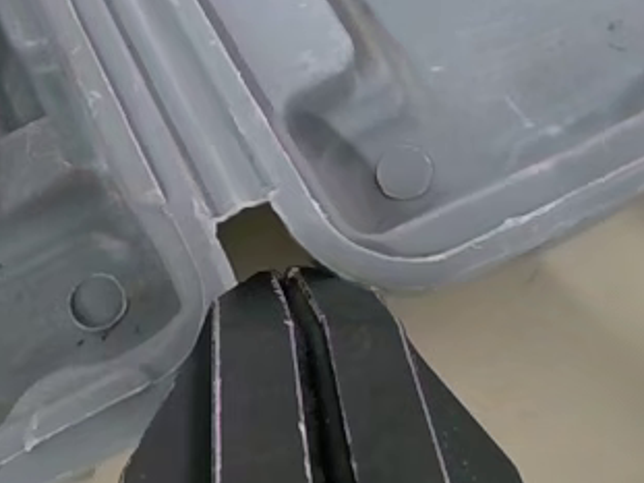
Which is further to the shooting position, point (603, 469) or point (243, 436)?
point (603, 469)

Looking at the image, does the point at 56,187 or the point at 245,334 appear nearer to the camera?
the point at 245,334

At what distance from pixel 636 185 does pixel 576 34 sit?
2.7cm

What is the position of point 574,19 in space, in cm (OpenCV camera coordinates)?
(3.4, -3.0, 11.8)

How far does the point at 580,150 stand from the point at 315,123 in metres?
0.032

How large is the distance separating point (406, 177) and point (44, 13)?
5.2 centimetres

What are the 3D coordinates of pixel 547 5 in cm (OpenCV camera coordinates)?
(3.1, -3.3, 11.9)

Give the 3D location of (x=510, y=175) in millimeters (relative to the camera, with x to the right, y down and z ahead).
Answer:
(22, -8, 103)

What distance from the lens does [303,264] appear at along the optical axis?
0.106 metres

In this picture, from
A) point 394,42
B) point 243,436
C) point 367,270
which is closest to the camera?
point 243,436

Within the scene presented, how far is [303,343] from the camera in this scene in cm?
8.3

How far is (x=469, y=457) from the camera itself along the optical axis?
0.219ft

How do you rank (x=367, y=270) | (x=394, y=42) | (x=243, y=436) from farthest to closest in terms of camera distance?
(x=394, y=42), (x=367, y=270), (x=243, y=436)

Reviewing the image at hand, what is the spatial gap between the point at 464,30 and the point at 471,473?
71mm

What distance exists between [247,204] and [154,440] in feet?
0.115

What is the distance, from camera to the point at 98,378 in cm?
8.9

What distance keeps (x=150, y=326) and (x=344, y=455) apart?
1.92 inches

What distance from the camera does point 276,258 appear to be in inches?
4.18

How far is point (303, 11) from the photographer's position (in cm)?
10.6

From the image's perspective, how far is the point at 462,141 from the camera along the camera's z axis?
0.112 meters

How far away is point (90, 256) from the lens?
4.35 inches

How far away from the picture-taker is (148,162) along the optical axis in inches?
3.74

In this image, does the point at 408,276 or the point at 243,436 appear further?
the point at 408,276
